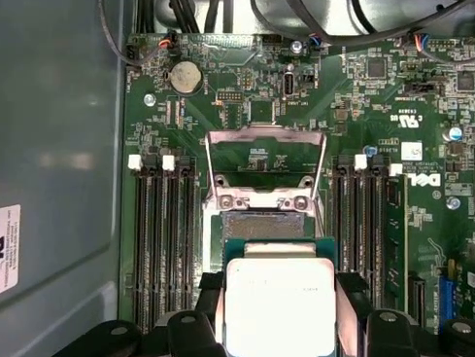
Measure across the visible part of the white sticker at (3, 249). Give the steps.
True size ≈ 3.0 cm
Edge pixels: (2, 291), (5, 207)
Apparent size = √((5 − 2)² + (291 − 207)²) = 84 px
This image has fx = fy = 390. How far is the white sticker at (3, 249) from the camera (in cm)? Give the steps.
Depth = focal length × true size ÷ apparent size = 390 × 3.0 ÷ 84 = 13.9 cm
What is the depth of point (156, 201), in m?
0.241
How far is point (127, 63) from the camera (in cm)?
24.0
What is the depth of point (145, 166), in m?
0.232
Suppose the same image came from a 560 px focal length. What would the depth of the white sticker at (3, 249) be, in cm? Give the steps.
Depth = focal length × true size ÷ apparent size = 560 × 3.0 ÷ 84 = 20.0 cm
